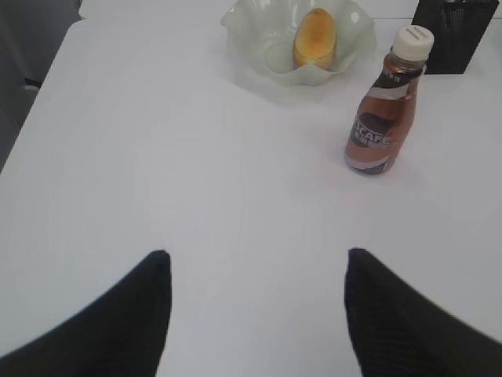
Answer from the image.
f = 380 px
Side to side, the width of the bottle is about 46 millimeters.
Physically, the bottle is about 158 millimeters in length.
In the comparison between the bottle and the bread, the closer to the camera is the bottle.
The real-world distance between the bread at (314, 45) and the bottle at (386, 111) is approximately 170 millimeters.
